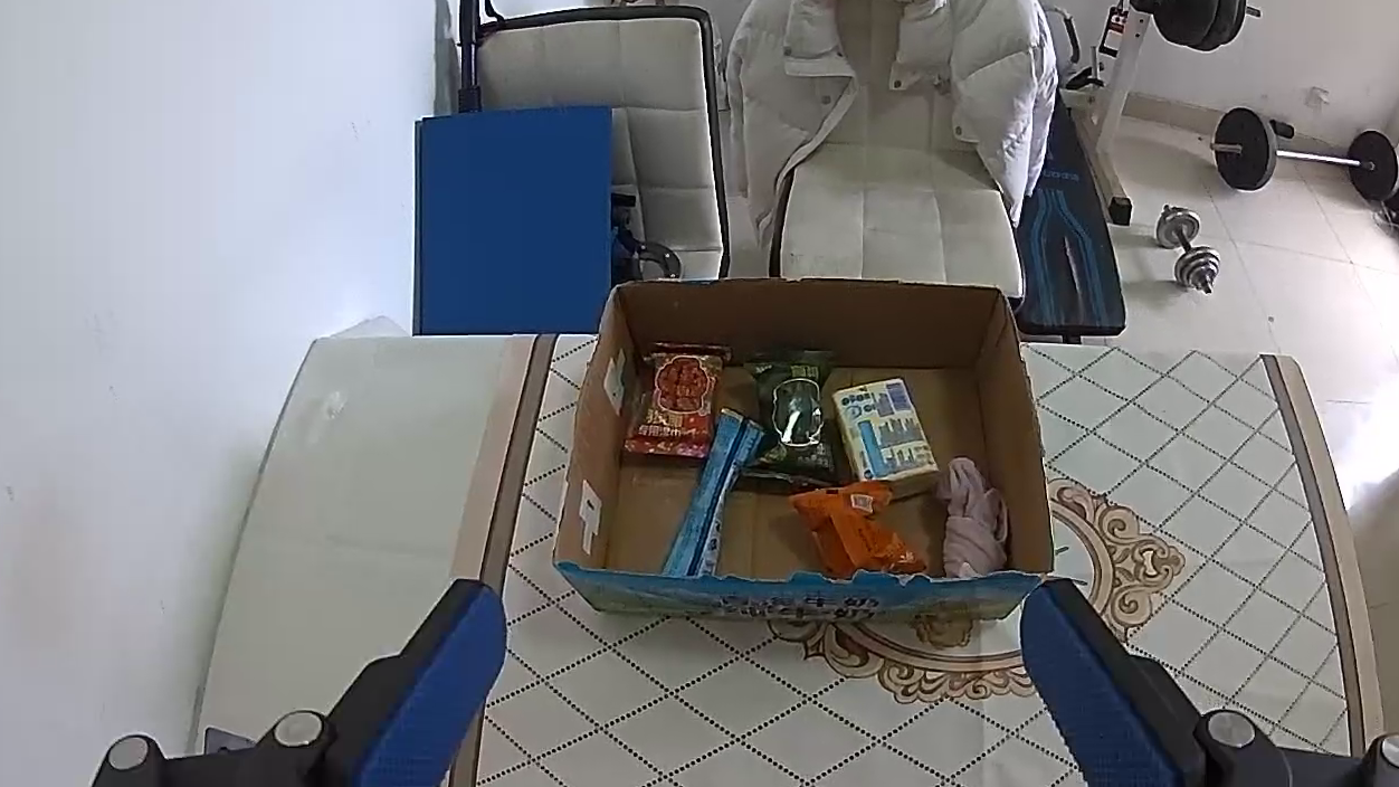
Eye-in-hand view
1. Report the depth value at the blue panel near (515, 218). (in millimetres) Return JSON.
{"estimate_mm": 918}
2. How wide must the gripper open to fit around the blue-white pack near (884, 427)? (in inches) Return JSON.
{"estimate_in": 2.6}
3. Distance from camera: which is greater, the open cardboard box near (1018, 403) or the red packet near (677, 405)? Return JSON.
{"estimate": "red packet"}
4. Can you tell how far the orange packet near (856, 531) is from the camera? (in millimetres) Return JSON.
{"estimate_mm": 482}
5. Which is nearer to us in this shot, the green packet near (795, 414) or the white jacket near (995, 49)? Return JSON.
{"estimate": "green packet"}
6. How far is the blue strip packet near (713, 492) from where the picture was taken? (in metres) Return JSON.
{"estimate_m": 0.528}
